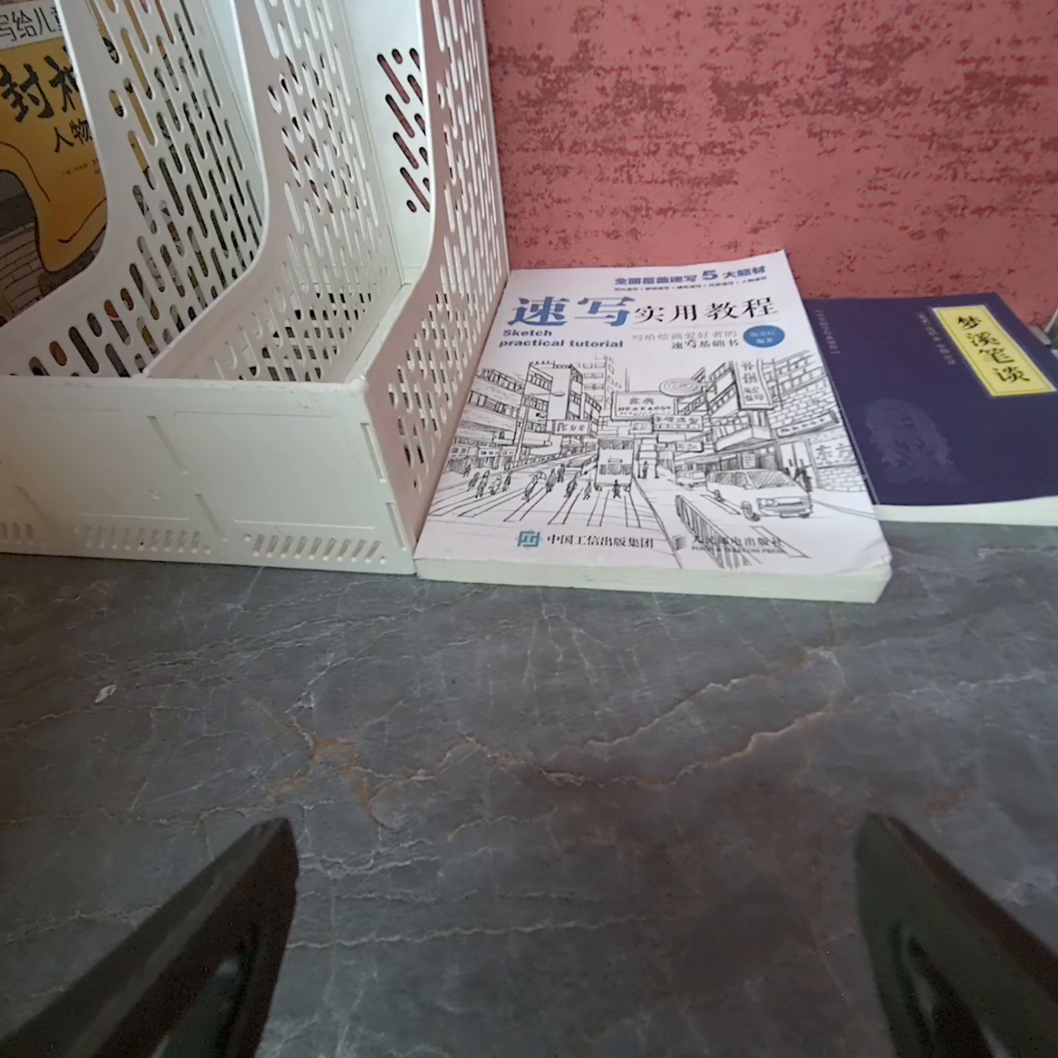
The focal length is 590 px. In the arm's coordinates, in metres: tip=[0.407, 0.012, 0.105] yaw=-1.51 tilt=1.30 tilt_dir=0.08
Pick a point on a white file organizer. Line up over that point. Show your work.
White file organizer: at (261, 450)
Going straight down, the gripper lands at: (587, 1000)
Offset right in the image ≈ -0.115 m
Offset up in the image ≈ 0.138 m
Image right, in the arm's axes = (cos(yaw), sin(yaw)) = (cos(-1.51), sin(-1.51)) = (0.061, -0.998)
Image up, in the arm's axes = (-sin(yaw), cos(yaw)) = (0.998, 0.061)
Move = offset right * image right + offset up * image up = -0.115 * (0.061, -0.998) + 0.138 * (0.998, 0.061) = (0.131, 0.123) m
Goal = tip + move = (0.407, 0.012) + (0.131, 0.123) = (0.538, 0.135) m
Length of the move = sqrt(0.131^2 + 0.123^2) = 0.180 m
Lined up already (within 0.02 m)? 0.180 >= 0.02, so no
